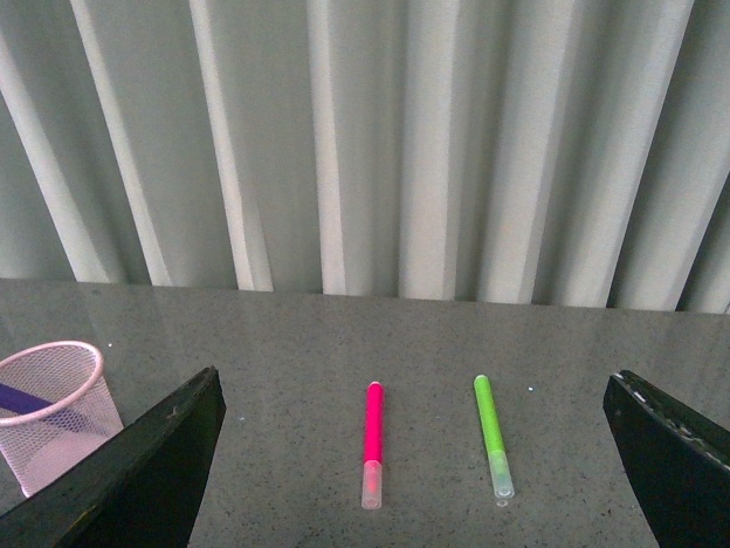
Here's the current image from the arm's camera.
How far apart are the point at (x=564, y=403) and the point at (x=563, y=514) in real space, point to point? I'd say 5.1 inches.
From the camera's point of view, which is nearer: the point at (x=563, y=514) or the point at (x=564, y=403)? Closer: the point at (x=563, y=514)
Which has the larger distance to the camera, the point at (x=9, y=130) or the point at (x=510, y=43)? The point at (x=9, y=130).
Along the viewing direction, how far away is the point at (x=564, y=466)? 15.6 inches, roughly.
